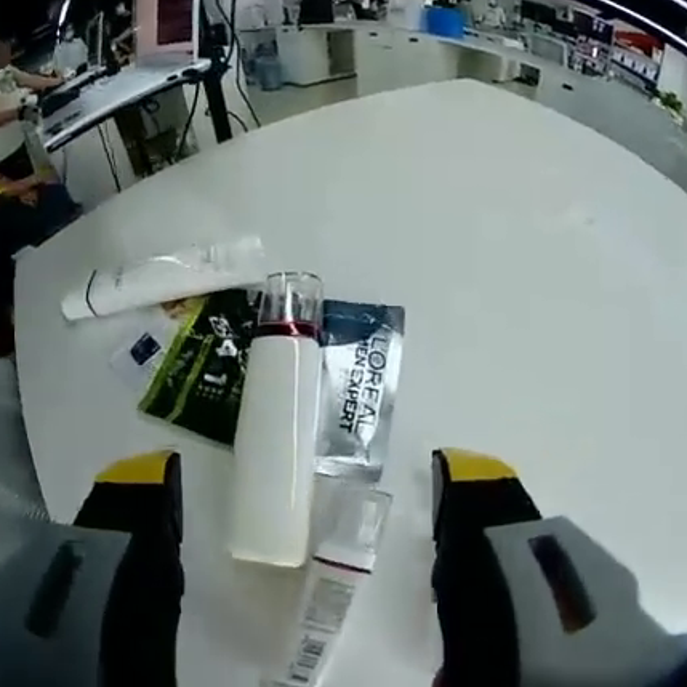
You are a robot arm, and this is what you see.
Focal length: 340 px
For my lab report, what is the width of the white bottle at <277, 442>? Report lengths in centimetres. Approximately 3.8cm.
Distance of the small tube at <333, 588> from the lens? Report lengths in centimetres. Roughly 10.9cm from the viewpoint.
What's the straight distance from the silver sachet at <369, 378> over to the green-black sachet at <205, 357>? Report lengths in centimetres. It's about 10.9cm.
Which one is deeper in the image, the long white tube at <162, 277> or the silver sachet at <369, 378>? The long white tube is the farther one.
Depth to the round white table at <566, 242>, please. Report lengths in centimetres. About 27.0cm.
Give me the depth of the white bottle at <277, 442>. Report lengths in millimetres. Estimated at 141mm.
